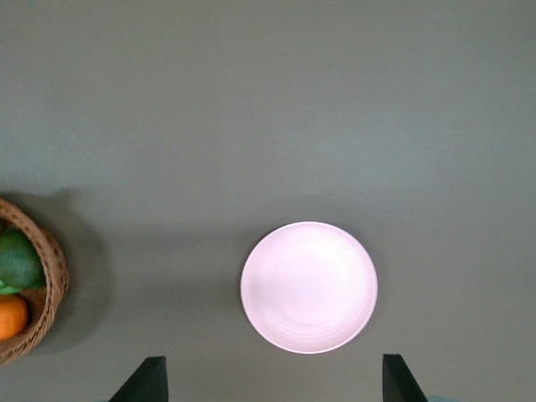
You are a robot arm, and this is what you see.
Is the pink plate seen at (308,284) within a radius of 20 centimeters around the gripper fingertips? No.
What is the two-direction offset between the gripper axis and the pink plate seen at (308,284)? 2.9 centimeters right / 6.8 centimeters down.
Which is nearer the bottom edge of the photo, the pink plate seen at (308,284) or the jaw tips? The jaw tips.
